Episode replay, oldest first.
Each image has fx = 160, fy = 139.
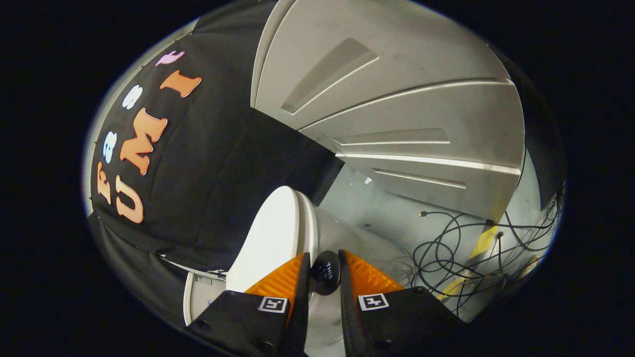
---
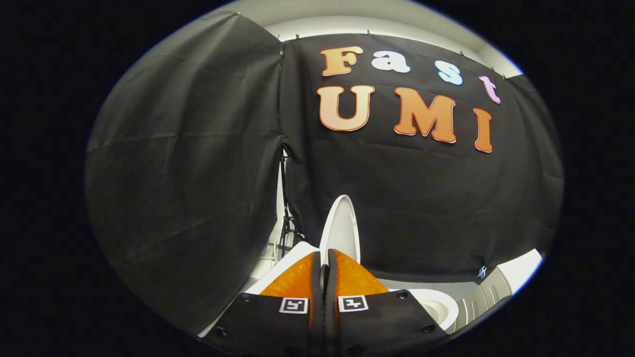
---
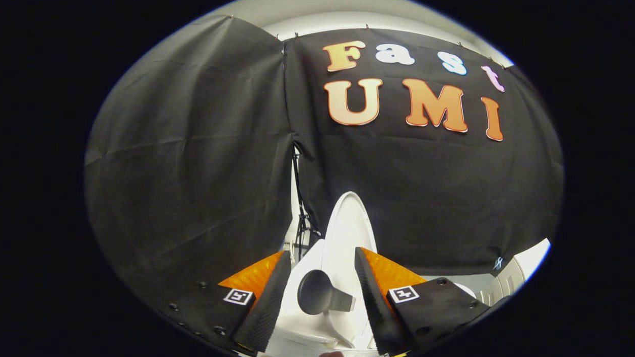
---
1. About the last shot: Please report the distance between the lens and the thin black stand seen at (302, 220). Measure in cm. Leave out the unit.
155.4
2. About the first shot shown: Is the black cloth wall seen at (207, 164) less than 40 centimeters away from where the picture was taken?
no
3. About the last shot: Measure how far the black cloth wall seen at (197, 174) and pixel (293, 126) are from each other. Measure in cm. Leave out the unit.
77.0
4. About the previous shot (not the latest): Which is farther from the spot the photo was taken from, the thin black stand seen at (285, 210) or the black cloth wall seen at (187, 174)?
thin black stand
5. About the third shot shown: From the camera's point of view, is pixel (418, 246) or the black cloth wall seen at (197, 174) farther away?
pixel (418, 246)
